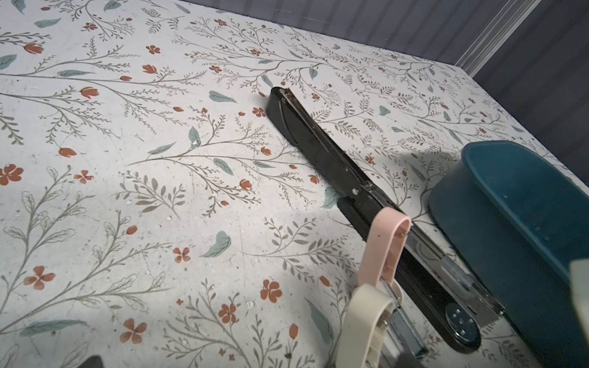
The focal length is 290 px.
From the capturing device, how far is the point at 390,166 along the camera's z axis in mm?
380

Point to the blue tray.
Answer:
(532, 224)

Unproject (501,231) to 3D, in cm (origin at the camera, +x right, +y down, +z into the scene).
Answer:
(17.7, 4.0, 28.4)

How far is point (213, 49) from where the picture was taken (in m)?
0.383

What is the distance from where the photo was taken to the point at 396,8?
2.150 ft

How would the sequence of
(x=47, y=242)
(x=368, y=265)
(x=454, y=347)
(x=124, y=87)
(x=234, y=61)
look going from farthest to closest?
(x=234, y=61) → (x=124, y=87) → (x=454, y=347) → (x=368, y=265) → (x=47, y=242)

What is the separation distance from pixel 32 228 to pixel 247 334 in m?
0.151

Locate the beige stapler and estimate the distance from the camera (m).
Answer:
(362, 335), 0.152 m

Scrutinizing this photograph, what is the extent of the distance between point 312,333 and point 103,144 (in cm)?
21.3

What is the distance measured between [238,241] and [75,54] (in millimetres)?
246

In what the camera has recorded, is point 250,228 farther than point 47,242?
Yes

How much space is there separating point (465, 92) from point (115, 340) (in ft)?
2.421

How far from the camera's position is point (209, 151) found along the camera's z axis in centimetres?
26.6

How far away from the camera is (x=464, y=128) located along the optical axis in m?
0.553

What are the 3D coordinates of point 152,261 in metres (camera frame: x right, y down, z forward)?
(-0.097, 0.049, 0.180)

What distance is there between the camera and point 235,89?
34.7cm

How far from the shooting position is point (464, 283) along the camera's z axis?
243 millimetres

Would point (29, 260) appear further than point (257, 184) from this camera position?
No

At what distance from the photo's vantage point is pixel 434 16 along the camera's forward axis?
70.5 centimetres

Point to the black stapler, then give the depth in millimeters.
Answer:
(339, 171), 291 millimeters
